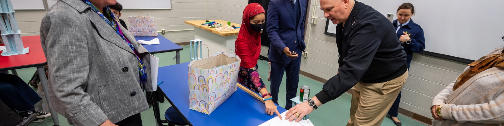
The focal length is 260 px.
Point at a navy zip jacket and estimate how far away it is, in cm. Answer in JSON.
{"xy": [413, 38], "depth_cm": 268.4}
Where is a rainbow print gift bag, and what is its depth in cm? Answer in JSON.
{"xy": [212, 81], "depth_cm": 153.4}
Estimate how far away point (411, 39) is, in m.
2.607
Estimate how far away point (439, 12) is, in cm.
266.6
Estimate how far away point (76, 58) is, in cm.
125.5
